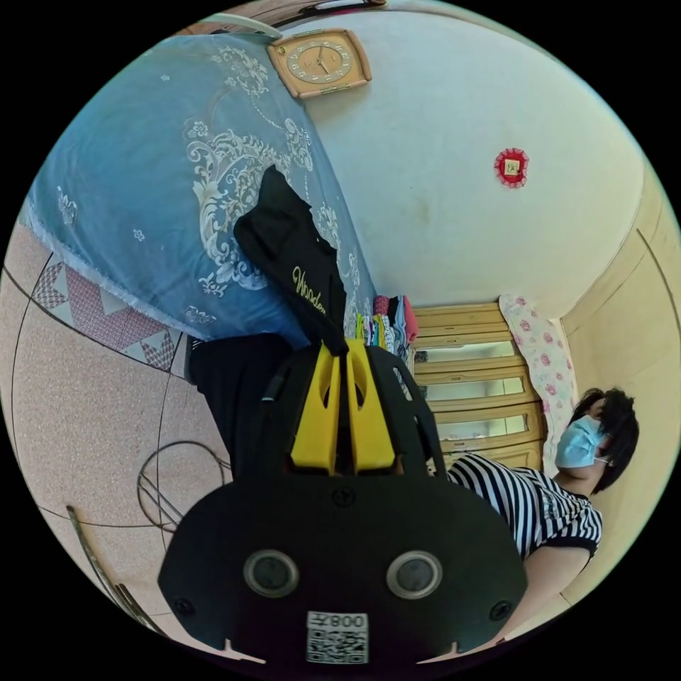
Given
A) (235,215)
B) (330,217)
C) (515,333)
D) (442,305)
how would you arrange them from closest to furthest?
1. (235,215)
2. (330,217)
3. (515,333)
4. (442,305)

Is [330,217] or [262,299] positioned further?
[330,217]

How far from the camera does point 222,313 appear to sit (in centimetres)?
46.2

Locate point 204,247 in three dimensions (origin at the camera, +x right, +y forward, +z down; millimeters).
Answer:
(-258, 291, -183)

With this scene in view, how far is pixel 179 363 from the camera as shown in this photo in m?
0.749

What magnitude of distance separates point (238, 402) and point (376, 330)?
40.65 inches

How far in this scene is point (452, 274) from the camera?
6.329ft

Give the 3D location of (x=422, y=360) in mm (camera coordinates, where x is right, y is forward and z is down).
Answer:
(993, 2353, 194)

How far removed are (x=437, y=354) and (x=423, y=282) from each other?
0.897 metres

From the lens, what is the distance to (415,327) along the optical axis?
1973 millimetres

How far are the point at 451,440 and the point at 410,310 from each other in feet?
4.939

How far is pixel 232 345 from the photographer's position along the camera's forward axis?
1.904 ft

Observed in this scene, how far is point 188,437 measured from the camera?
734 millimetres

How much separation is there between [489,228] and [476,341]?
130.7cm

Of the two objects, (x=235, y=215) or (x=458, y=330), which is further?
(x=458, y=330)

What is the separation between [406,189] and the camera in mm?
1155

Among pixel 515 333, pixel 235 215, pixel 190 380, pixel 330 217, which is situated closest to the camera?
pixel 235 215

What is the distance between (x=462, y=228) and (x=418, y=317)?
129.9cm

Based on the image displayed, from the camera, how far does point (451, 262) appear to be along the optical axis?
176.3 centimetres

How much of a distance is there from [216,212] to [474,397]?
2.546 meters

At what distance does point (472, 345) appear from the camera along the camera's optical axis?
2.124 metres

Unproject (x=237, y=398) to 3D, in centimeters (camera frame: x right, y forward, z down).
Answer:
(-28.4, 48.0, 14.3)
